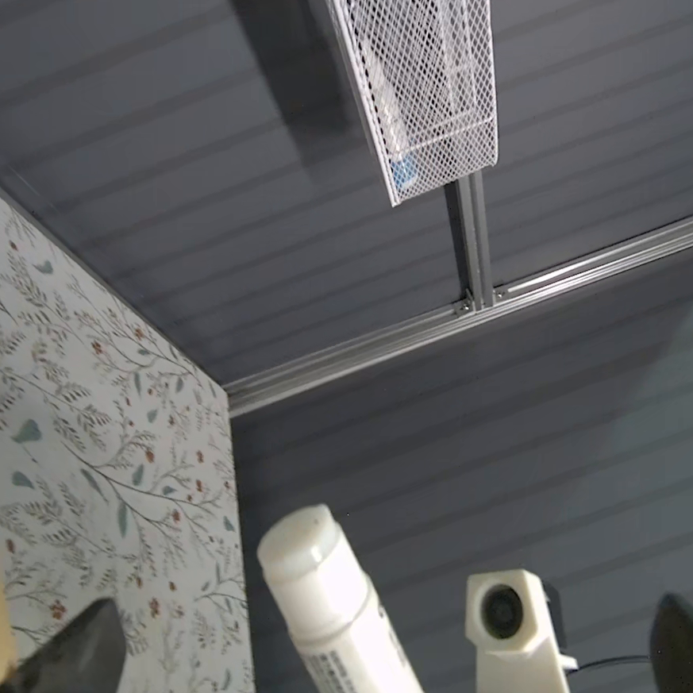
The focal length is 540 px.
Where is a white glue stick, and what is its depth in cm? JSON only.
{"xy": [319, 585], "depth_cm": 13.5}
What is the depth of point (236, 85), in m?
0.516
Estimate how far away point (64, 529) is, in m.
0.449
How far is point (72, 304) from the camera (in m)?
0.557
